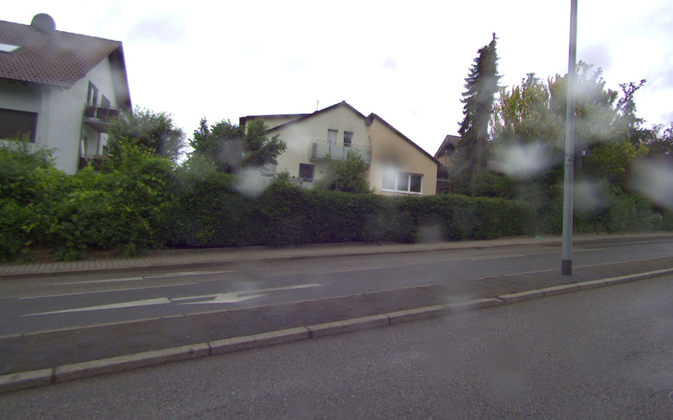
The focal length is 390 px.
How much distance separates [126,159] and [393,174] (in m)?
20.0

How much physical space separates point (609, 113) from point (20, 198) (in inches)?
1308

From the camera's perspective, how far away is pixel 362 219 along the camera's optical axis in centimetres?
1727

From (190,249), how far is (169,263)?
2.24m

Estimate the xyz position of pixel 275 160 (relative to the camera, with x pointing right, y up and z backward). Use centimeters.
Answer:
(-446, 352, -2846)

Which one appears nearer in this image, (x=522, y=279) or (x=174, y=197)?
(x=522, y=279)

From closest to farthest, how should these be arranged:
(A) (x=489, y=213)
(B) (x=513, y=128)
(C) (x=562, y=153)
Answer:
1. (C) (x=562, y=153)
2. (A) (x=489, y=213)
3. (B) (x=513, y=128)

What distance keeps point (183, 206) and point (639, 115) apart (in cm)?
3815

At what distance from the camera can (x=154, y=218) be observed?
41.5 ft

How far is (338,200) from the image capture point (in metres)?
16.5

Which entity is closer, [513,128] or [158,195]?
[158,195]

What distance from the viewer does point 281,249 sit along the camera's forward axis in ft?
47.3

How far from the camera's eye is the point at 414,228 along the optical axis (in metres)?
18.9

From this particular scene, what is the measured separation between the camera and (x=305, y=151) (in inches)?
1143

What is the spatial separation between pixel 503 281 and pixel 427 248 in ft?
27.9

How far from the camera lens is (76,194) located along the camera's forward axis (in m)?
11.8

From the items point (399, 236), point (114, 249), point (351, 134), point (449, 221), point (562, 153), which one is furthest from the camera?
point (351, 134)

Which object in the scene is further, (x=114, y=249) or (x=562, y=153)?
(x=114, y=249)

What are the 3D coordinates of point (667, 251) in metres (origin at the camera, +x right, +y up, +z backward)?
(11.55, -1.39, -13.89)

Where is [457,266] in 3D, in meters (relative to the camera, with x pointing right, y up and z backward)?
(3.29, -1.46, -10.66)

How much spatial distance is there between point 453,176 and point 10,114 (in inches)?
1142

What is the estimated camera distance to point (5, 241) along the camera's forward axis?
1042cm

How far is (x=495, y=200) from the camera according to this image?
2223 centimetres
